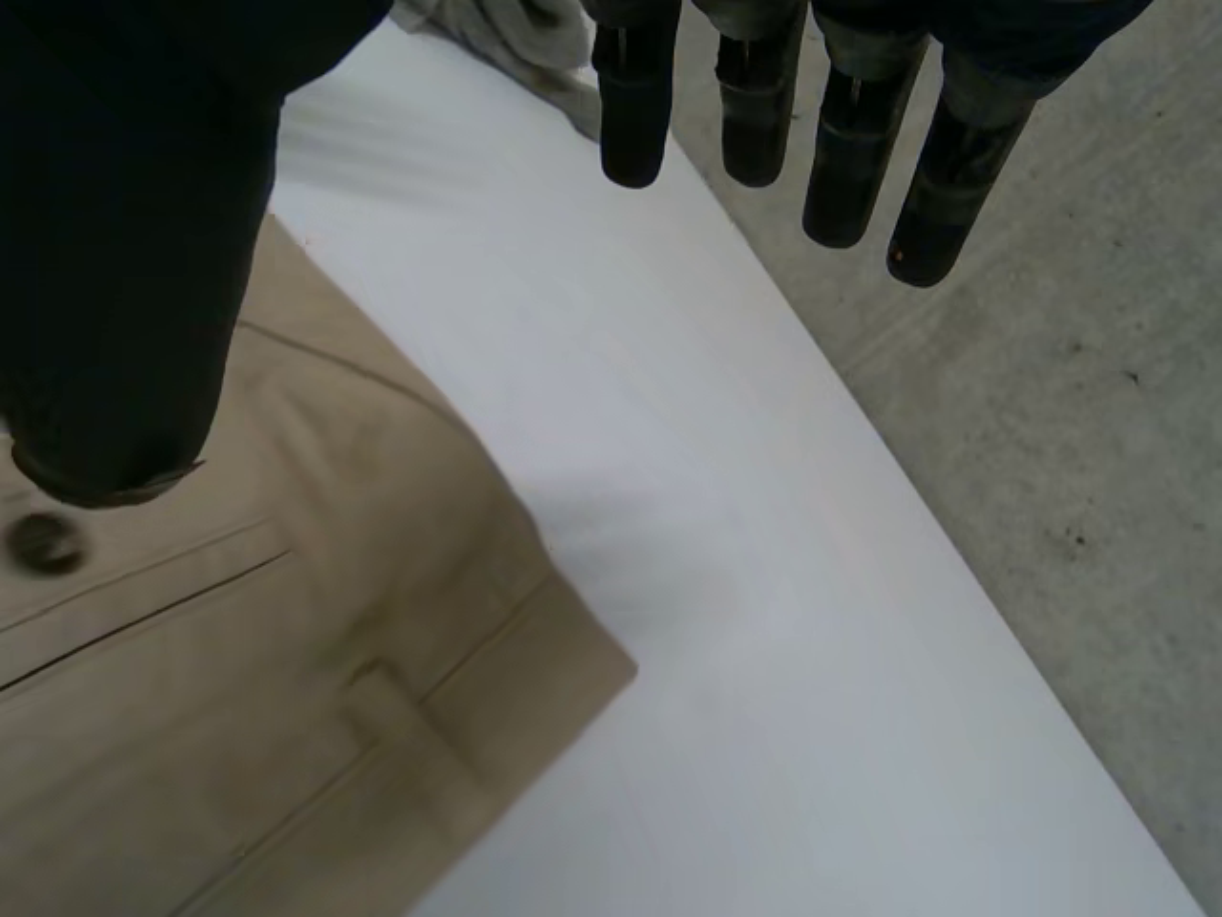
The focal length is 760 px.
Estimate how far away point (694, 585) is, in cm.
36.2
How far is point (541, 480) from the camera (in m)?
0.340
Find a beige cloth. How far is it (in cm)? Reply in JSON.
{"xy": [308, 667], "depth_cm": 23.0}
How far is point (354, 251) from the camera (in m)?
0.357
